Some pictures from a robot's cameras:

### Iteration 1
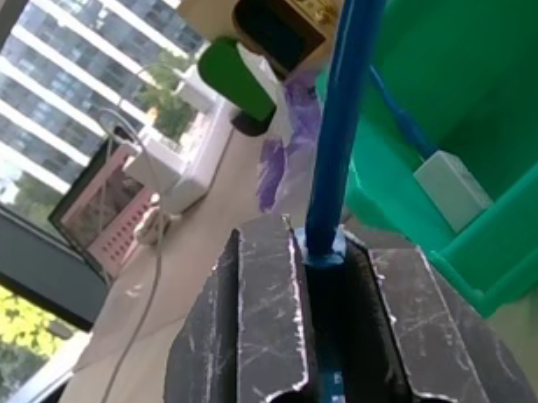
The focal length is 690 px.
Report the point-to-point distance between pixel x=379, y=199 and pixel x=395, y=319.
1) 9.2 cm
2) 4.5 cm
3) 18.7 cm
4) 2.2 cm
3
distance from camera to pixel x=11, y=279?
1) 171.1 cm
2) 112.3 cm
2

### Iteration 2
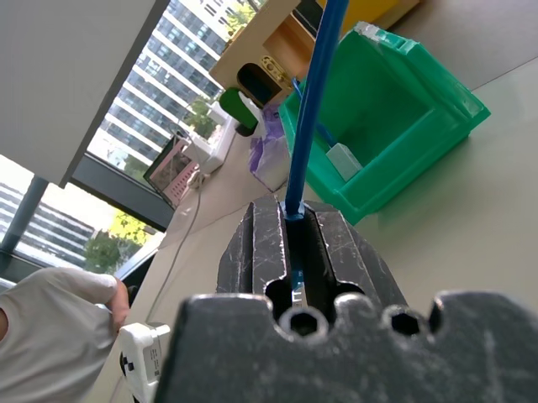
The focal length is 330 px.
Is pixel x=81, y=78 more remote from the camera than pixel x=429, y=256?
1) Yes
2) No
1
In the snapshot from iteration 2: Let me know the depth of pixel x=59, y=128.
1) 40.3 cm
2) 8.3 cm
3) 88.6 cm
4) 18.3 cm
3
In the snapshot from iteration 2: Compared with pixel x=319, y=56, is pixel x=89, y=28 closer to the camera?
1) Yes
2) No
2
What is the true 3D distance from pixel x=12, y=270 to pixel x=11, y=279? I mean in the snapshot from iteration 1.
1.5 cm
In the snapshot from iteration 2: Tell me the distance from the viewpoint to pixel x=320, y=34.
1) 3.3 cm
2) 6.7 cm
2
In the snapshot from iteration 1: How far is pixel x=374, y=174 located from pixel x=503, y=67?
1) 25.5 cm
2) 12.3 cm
2
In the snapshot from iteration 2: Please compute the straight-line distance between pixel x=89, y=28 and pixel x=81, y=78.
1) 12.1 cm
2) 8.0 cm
1
